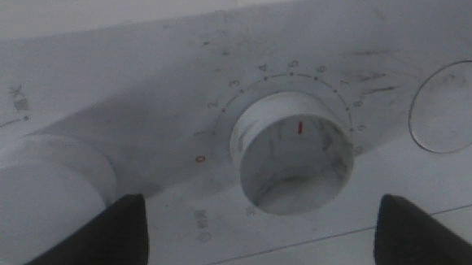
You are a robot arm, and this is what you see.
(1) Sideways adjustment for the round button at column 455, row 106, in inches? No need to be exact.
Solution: Estimate: 3in to the right.
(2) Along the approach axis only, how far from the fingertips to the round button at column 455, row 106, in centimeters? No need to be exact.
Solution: 4cm.
